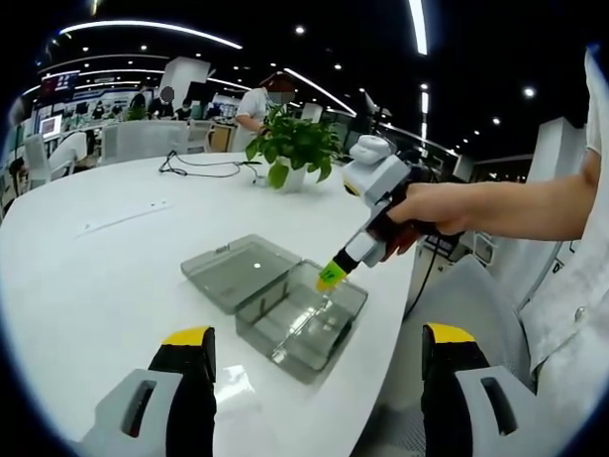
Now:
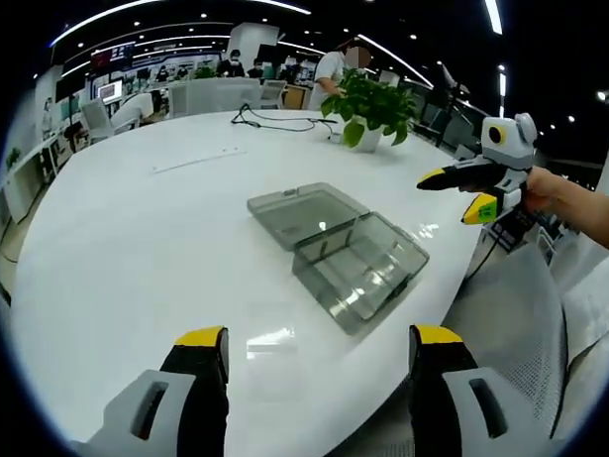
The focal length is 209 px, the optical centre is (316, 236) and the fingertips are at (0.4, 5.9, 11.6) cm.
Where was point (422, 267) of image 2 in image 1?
[362, 305]
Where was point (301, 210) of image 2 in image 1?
[235, 267]
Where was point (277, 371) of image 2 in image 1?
[249, 431]
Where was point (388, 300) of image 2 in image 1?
[336, 345]
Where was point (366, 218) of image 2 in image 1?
[300, 267]
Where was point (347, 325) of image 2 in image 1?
[302, 377]
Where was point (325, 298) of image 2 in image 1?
[274, 354]
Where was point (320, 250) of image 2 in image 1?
[259, 307]
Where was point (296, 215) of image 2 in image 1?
[230, 273]
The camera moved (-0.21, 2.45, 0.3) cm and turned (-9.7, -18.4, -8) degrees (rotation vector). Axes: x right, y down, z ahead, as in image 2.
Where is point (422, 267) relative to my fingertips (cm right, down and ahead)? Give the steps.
In image 1: (362, 305)
Lens distortion: too large to triangulate
Depth ≈ 25.1 cm
Right of the camera ≈ 14.1 cm
Down from the camera ≈ 4.1 cm
Offset = (right, down, depth) - fingertips = (14.1, 4.1, 25.1) - (0.4, 5.9, 11.6) = (13.7, -1.8, 13.5) cm
Would the fingertips close on that exact spot? no
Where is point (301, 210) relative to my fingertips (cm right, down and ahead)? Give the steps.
In image 1: (235, 267)
Lens distortion: too large to triangulate
Depth ≈ 31.7 cm
Right of the camera = (x - centre x) · depth / focal length = (301 - 316) · 31.7 / 209 = -2.3 cm
Down from the camera = (y - centre y) · depth / focal length = (210 - 236) · 31.7 / 209 = -3.9 cm
Offset = (right, down, depth) - fingertips = (-2.3, -3.9, 31.7) - (0.4, 5.9, 11.6) = (-2.7, -9.8, 20.1) cm
Would the fingertips close on that exact spot? no
